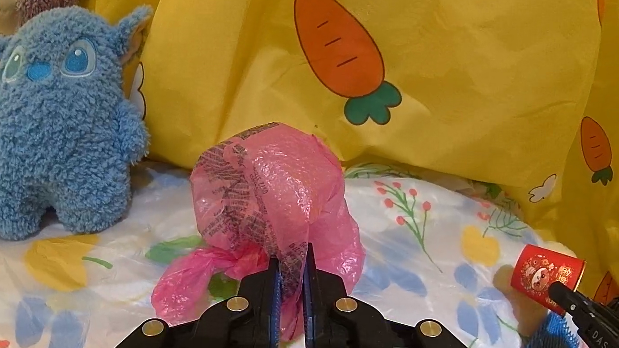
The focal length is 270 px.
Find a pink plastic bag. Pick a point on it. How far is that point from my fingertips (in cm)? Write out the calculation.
Where the fingertips would meet: pixel (290, 256), depth ≈ 13.1 cm
Pink plastic bag: pixel (268, 190), depth ≈ 10.5 cm
Forward = object depth - fingertip depth = 10.5 - 13.1 = -2.6 cm
Right of the fingertips ≈ -0.8 cm
Down from the fingertips ≈ -3.3 cm
Distance = √(forward² + right² + down²) = √((-2.6)² + (-0.8)² + (-3.3)²) = 4.3 cm
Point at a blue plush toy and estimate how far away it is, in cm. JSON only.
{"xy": [67, 131], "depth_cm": 14.9}
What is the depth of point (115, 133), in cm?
19.4
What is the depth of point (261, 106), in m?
0.228
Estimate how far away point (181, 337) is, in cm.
6.7
